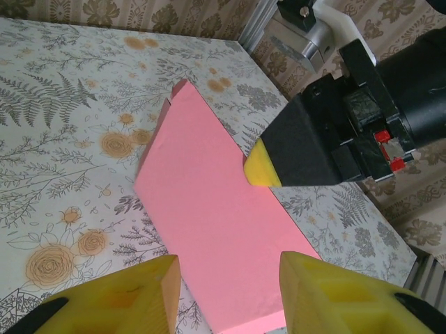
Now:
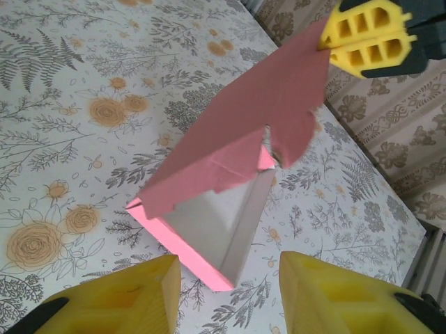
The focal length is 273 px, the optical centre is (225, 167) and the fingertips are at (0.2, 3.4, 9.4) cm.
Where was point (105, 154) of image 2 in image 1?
[114, 183]
